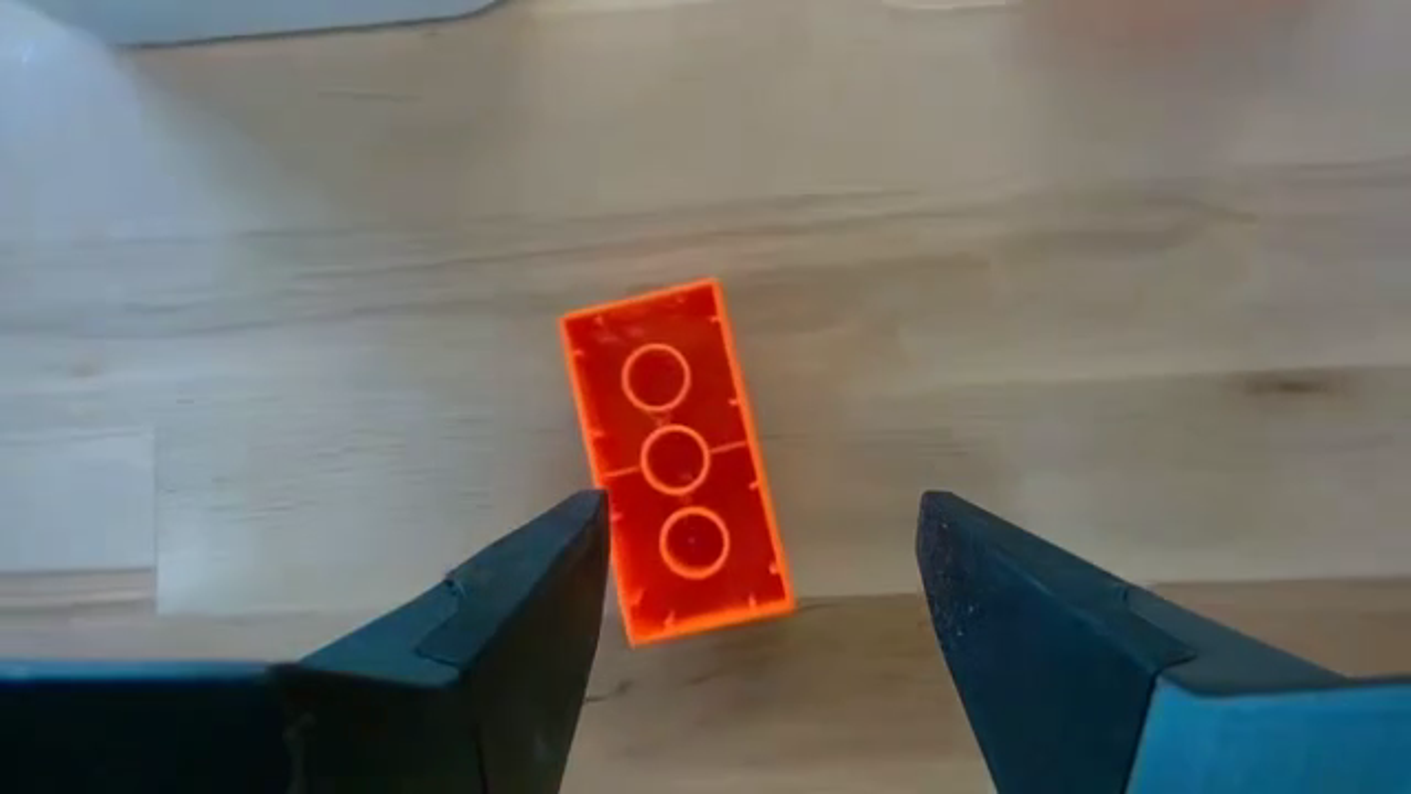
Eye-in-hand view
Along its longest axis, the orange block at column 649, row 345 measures 65 mm.
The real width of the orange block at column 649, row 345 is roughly 32 mm.
